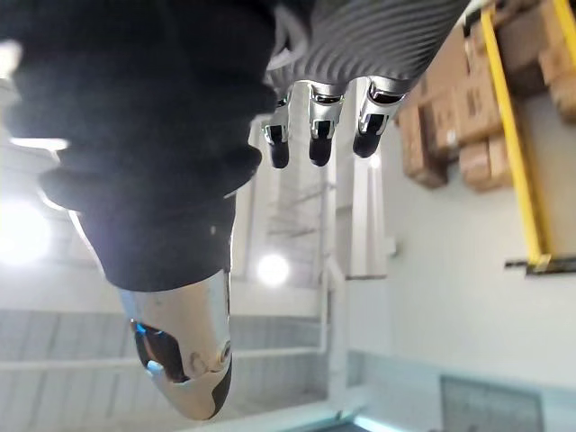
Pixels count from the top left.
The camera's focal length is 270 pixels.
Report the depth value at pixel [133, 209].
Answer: It's roughly 2.2 inches from the lens.
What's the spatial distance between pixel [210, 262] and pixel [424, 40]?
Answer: approx 3.6 inches
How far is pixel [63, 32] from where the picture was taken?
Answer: 1.7 inches from the camera.
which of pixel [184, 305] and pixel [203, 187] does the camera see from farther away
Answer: Pixel [184, 305] lies farther out.
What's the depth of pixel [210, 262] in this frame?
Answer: It's about 3.0 inches away.
